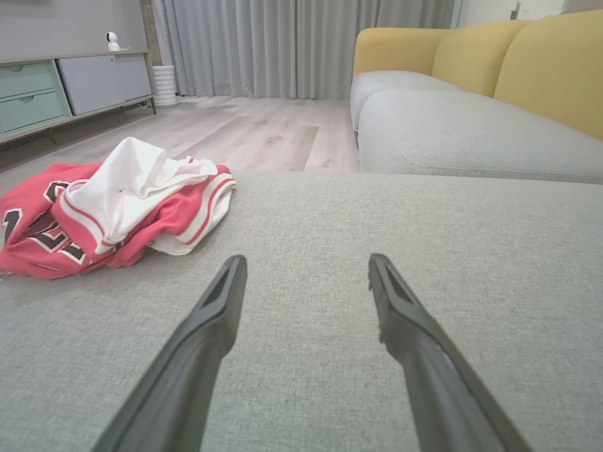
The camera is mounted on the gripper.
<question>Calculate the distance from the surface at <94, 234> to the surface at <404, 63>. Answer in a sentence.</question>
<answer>From the surface at <94, 234> to the surface at <404, 63> it is 110.1 inches.</answer>
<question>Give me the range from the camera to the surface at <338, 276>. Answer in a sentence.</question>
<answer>The surface at <338, 276> has a depth from the camera of 9.0 inches.</answer>
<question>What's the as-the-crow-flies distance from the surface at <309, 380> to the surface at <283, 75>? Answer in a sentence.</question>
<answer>The real-world distance between the surface at <309, 380> and the surface at <283, 75> is approximately 147.9 inches.</answer>
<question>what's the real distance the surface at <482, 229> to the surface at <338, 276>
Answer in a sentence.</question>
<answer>The distance separating the surface at <482, 229> and the surface at <338, 276> is roughly 5.9 inches.</answer>
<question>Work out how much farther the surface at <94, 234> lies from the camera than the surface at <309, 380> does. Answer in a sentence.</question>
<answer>The surface at <94, 234> is more remote from the camera than the surface at <309, 380> by 2.6 inches.</answer>
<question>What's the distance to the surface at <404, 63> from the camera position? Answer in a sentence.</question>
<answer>The range from the camera to the surface at <404, 63> is 98.1 inches.</answer>
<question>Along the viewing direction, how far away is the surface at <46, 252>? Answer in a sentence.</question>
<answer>Relative to the camera, the surface at <46, 252> sits at a depth of 9.2 inches.</answer>
